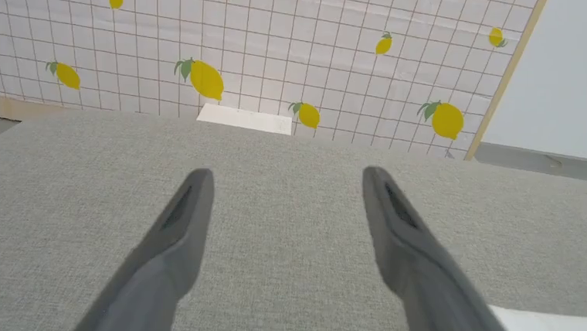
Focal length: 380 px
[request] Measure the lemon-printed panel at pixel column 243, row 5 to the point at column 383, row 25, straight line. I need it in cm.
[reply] 30.5 cm
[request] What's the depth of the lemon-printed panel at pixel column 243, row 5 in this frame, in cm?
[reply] 80.6 cm
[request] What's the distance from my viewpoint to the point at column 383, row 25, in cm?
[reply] 82.7 cm
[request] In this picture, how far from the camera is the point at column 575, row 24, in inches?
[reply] 39.0 in
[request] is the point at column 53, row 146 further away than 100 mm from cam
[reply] Yes
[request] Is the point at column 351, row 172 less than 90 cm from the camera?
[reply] Yes
